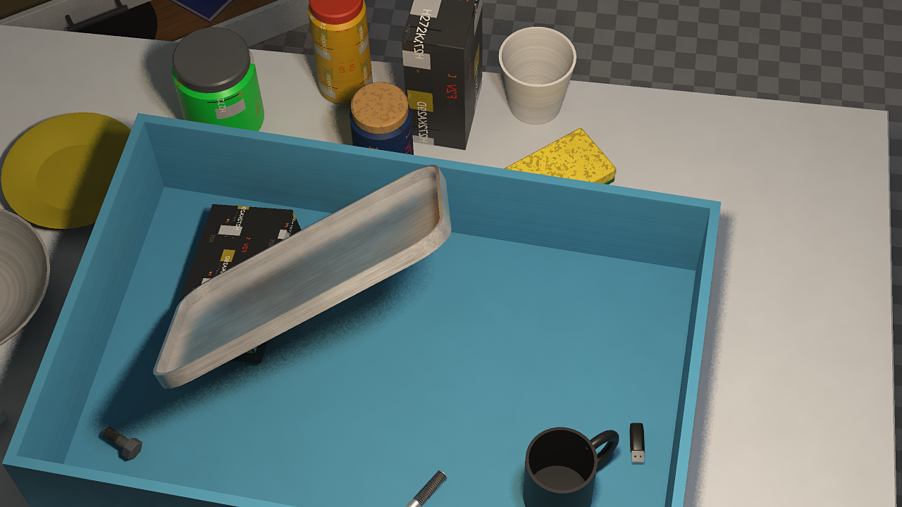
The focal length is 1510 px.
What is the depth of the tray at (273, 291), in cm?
139.9
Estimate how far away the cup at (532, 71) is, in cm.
163.6
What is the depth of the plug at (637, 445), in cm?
151.0
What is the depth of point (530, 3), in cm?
289.4
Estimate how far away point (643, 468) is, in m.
1.462
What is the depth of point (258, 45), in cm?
285.0
